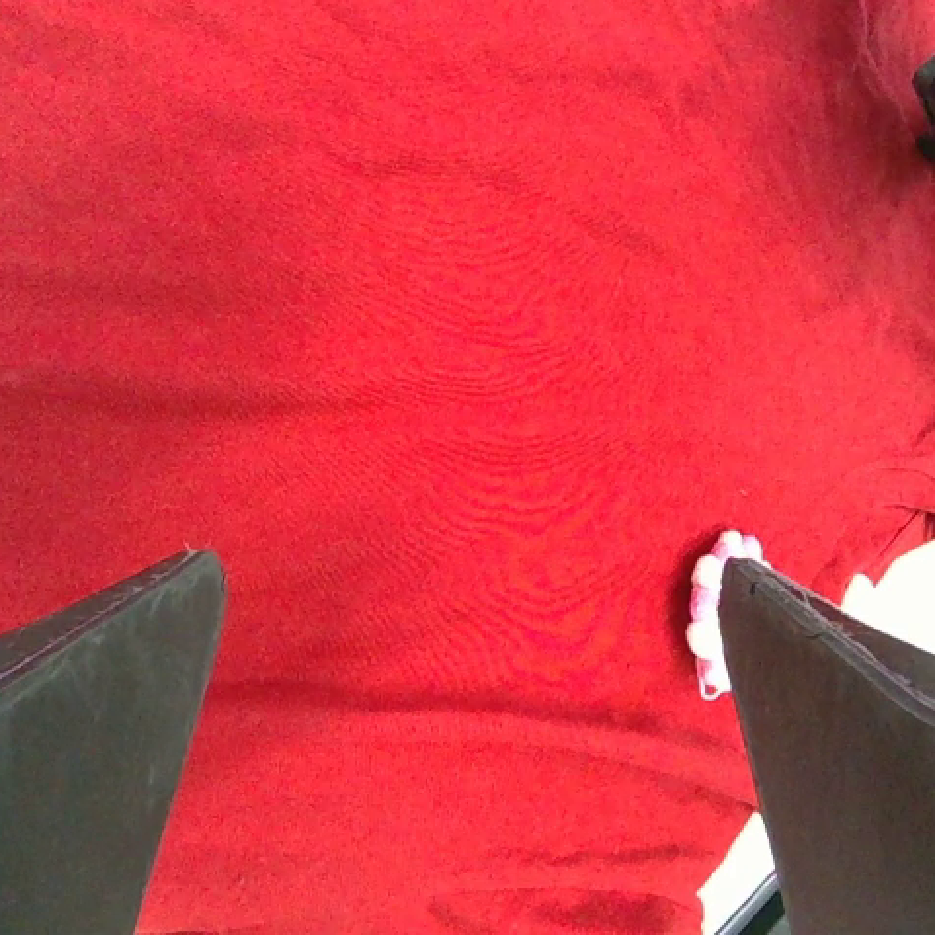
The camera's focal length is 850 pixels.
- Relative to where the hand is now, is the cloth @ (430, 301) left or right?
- Left
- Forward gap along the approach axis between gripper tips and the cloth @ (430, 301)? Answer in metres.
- 0.13 metres
